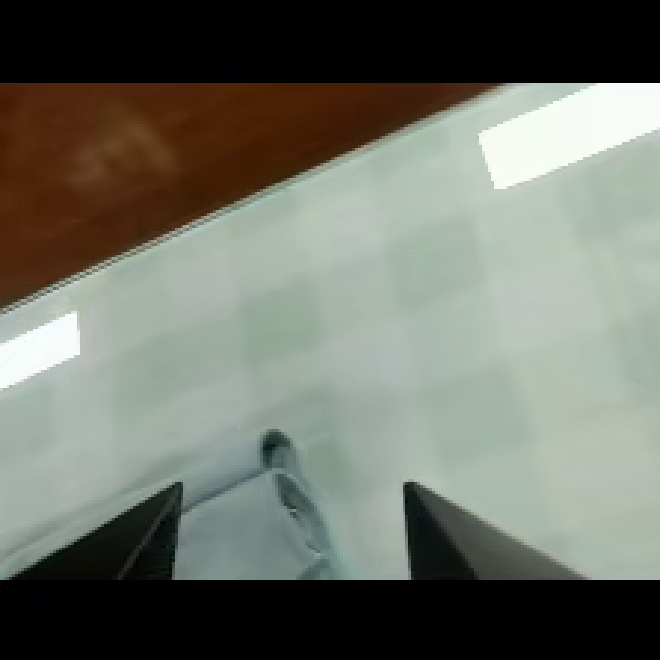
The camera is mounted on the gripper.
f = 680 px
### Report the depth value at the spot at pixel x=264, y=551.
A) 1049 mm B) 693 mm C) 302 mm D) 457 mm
C

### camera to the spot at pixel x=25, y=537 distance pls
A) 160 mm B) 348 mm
B

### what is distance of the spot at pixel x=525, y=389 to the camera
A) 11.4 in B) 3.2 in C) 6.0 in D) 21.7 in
A

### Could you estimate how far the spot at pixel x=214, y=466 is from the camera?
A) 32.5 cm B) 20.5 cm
A

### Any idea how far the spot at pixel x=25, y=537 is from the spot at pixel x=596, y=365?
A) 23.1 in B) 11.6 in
B

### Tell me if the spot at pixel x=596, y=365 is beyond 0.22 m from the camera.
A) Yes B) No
A

